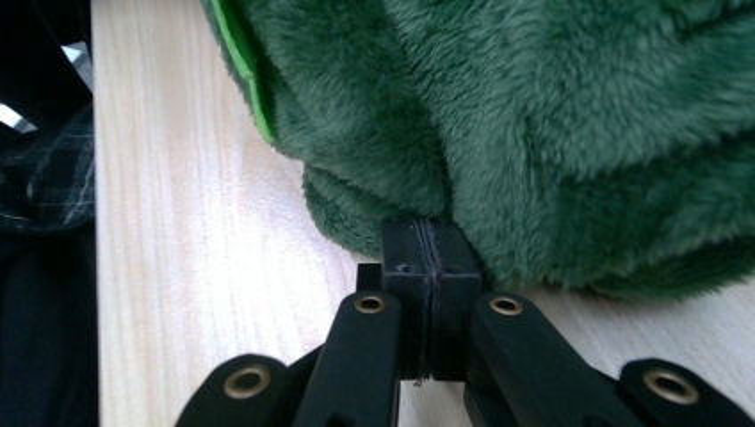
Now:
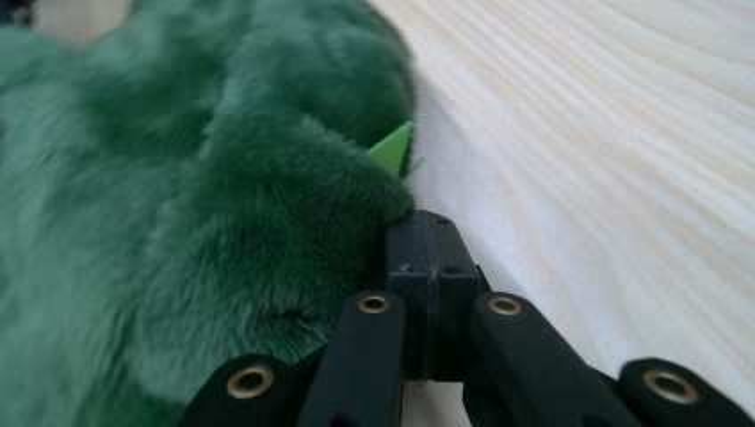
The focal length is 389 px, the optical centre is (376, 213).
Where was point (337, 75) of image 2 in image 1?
out of view
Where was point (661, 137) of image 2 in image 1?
out of view
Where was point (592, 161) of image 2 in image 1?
out of view
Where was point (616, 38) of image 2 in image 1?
out of view
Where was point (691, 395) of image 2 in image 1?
on the gripper
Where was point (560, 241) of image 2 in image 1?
out of view
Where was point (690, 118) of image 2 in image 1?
out of view
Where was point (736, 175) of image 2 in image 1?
out of view
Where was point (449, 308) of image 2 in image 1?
on the gripper
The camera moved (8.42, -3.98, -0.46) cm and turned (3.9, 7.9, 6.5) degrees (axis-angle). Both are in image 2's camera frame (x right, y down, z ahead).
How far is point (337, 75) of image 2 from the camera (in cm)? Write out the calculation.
Same point in image 1: out of view, so can't triangulate
Depth by eye ≈ 11.0 cm
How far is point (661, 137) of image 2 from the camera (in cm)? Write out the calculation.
Same point in image 1: out of view, so can't triangulate
Depth by eye ≈ 13.6 cm
